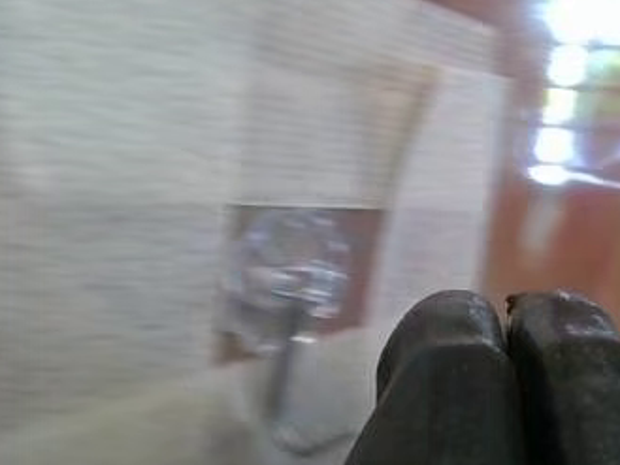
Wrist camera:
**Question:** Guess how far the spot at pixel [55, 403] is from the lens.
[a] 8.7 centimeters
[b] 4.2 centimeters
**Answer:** [a]

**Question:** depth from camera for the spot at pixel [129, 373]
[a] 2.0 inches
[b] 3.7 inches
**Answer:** [b]

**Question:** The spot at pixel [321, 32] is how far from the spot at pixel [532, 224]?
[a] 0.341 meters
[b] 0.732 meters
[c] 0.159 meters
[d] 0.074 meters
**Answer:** [d]

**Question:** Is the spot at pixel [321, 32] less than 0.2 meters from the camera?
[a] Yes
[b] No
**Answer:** [a]

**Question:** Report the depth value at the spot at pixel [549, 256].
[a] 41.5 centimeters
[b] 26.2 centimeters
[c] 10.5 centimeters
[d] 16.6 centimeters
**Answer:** [d]

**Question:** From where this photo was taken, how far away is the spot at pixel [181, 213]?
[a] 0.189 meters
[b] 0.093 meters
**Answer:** [b]

